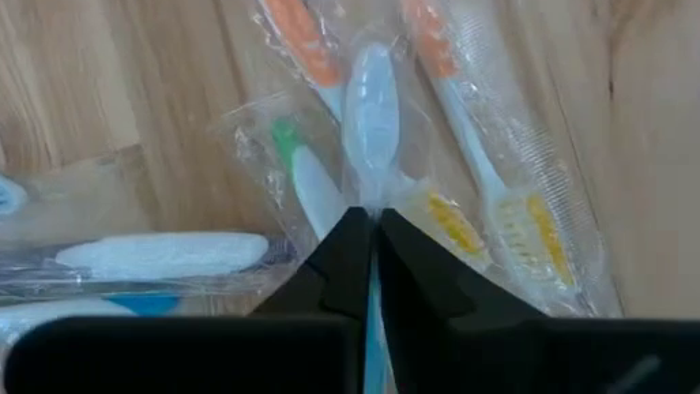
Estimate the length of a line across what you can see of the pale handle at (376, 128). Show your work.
Actual size ≈ 1.6 cm
Edges: (343, 128), (399, 128)
Apparent size = 399 − 343 = 56 px
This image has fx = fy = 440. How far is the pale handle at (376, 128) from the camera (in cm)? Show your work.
Depth = focal length × actual size / apparent size = 440 × 1.6 / 56 = 12.6 cm
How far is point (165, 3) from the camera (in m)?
0.131
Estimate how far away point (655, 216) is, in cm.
12.3
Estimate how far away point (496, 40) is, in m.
0.125
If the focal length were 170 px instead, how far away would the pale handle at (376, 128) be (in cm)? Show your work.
Depth = focal length × actual size / apparent size = 170 × 1.6 / 56 = 4.9 cm
